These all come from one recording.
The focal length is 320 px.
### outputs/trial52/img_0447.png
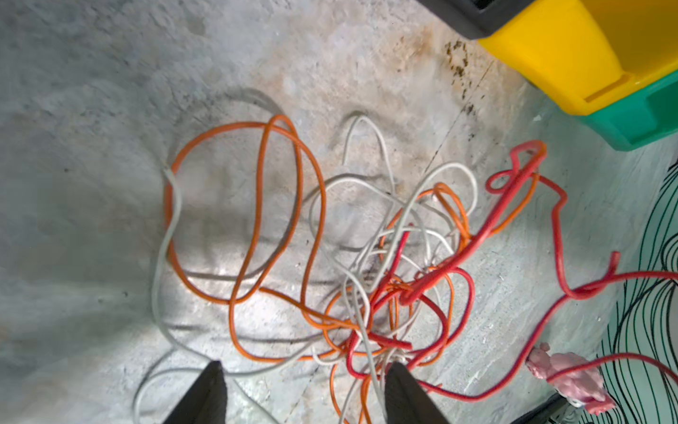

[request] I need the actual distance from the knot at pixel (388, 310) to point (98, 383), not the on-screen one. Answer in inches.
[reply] 5.3
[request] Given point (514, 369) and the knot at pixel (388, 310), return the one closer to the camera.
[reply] knot at pixel (388, 310)
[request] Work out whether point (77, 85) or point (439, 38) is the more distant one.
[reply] point (439, 38)
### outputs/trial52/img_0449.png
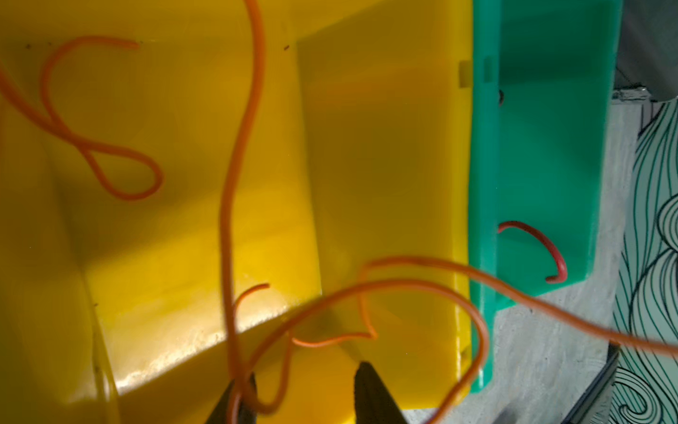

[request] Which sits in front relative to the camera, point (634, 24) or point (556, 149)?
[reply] point (556, 149)
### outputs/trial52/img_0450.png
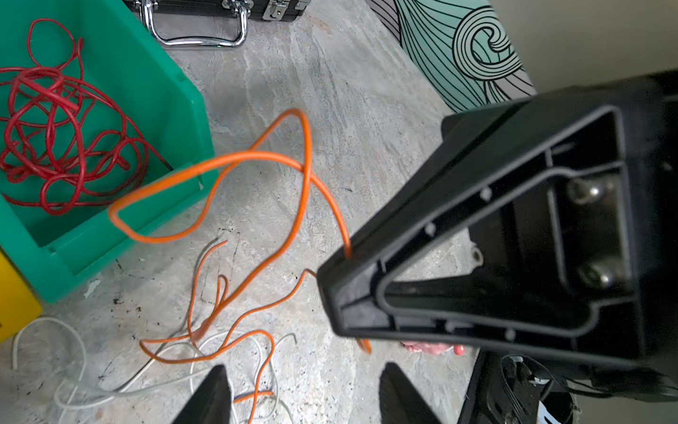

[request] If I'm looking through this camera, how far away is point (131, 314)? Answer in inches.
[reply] 7.7
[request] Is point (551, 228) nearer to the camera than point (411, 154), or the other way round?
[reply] point (551, 228)
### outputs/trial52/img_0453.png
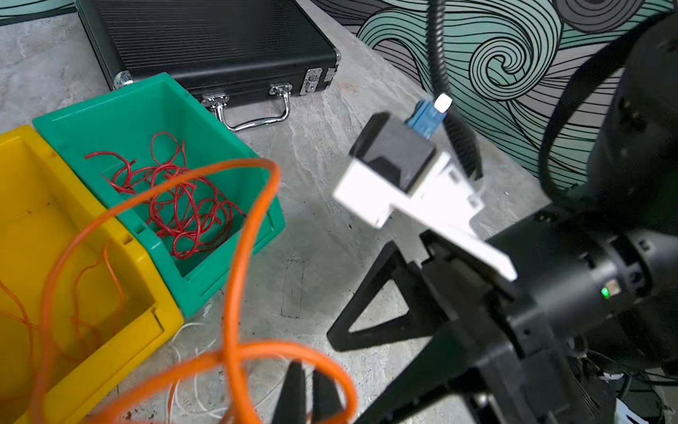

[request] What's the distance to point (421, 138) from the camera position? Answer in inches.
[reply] 5.7
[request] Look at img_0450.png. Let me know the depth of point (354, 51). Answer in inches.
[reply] 17.9
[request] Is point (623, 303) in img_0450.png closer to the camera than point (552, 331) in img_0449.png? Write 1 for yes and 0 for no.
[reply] 1
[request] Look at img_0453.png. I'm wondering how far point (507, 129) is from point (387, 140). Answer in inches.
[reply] 23.5
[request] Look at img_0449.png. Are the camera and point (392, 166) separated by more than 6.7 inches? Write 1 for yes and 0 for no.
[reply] 0
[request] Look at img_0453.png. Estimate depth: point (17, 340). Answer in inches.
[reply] 8.3
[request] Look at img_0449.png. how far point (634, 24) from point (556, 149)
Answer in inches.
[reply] 4.4
